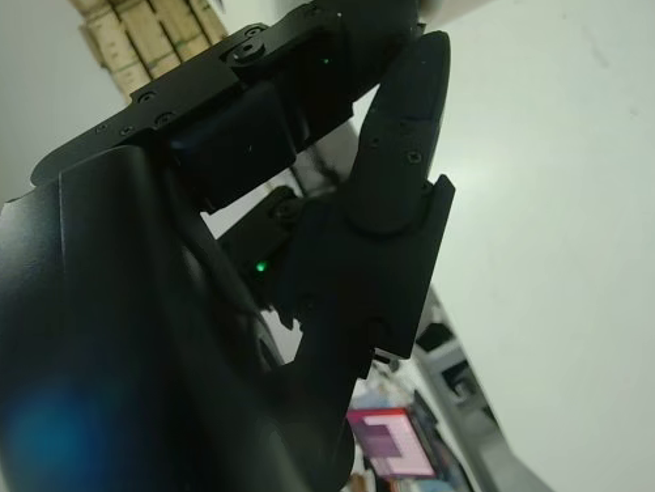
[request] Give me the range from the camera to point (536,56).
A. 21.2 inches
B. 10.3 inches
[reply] B. 10.3 inches
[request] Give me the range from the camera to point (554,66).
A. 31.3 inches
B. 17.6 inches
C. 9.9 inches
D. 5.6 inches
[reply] C. 9.9 inches
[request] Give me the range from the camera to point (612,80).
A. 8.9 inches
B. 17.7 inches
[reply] A. 8.9 inches
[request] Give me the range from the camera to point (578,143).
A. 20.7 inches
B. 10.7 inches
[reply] B. 10.7 inches
